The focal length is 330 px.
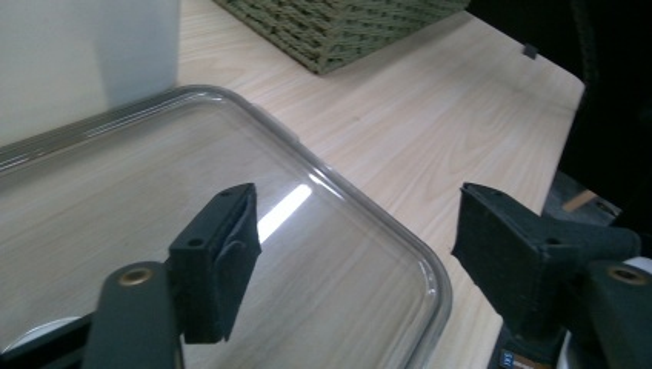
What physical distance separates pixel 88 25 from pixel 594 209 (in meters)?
1.798

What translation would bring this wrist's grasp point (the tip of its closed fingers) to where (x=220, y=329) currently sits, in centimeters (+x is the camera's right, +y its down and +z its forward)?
(-3.3, 2.4, -4.1)

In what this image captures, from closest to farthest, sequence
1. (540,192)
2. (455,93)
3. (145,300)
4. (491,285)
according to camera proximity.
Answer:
(145,300) < (491,285) < (540,192) < (455,93)

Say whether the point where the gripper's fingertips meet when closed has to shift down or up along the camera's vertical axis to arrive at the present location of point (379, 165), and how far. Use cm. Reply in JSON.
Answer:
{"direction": "up", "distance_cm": 2.1}

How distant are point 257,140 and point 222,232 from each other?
0.140m

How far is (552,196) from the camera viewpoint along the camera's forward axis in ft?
4.587

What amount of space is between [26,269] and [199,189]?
7.5 centimetres

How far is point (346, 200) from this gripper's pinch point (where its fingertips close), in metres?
0.088

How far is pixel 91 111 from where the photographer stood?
0.177 metres

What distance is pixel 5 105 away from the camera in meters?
0.142

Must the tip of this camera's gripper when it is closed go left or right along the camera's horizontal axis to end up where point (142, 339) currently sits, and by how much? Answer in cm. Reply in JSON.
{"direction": "left", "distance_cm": 3.8}

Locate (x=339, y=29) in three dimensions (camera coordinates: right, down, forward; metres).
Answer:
(0.009, -0.119, 0.255)

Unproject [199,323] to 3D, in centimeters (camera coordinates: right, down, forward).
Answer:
(-2.7, 3.0, 7.1)

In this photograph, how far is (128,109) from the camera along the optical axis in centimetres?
19.1

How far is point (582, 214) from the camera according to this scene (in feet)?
4.516

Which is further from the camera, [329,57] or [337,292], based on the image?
[329,57]

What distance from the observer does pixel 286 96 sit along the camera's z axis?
249 mm

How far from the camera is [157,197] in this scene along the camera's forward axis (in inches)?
6.51

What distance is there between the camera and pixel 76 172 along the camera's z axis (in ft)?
0.526

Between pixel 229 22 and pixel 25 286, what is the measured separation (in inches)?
9.70

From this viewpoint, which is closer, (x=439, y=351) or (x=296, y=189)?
(x=439, y=351)

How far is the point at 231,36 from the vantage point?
27.8 centimetres

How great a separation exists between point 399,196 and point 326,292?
8.7 centimetres

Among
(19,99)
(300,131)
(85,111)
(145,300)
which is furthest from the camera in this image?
(300,131)

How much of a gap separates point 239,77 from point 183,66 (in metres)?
0.039

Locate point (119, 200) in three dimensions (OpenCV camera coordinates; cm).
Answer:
(-9.9, 0.8, 15.9)

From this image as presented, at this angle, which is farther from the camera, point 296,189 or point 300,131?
point 300,131
